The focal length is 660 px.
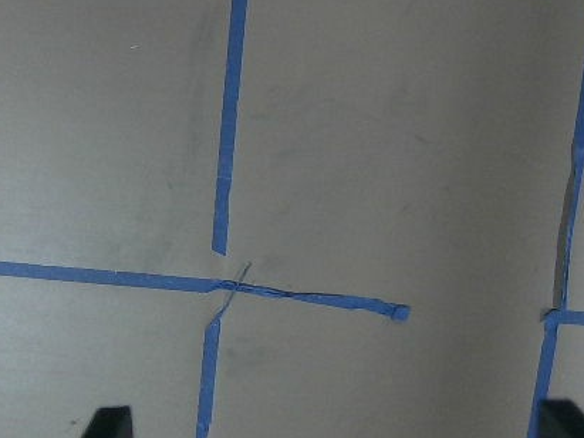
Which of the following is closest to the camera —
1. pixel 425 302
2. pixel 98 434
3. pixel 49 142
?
pixel 98 434

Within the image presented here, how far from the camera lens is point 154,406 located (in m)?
0.48

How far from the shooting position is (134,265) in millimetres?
458

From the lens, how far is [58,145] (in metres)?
0.44

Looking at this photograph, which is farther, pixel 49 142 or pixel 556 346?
pixel 556 346

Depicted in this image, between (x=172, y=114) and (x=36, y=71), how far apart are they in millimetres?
94

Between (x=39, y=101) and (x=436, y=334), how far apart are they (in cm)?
31.7

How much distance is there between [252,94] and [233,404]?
0.724 ft

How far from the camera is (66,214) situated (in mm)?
449

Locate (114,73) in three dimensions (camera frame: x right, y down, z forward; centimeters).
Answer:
(-11.8, -9.7, 43.1)

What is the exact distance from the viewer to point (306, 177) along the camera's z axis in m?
0.45

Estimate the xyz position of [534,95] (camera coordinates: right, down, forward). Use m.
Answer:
(0.164, -0.083, 0.443)

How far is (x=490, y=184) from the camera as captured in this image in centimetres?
45.4

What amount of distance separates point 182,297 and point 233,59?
0.17 meters

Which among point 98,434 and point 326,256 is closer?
point 98,434

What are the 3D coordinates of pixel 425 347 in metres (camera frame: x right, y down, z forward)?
(0.095, 0.091, 0.477)

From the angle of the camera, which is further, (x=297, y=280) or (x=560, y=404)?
(x=297, y=280)

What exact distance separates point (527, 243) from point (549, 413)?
34.0cm

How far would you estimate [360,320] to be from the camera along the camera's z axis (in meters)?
0.47

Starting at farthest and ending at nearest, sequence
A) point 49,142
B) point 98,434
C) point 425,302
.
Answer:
point 425,302 > point 49,142 > point 98,434

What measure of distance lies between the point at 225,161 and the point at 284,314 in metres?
0.12

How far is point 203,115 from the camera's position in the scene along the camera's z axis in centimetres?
43.8

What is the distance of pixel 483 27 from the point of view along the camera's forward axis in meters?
0.43
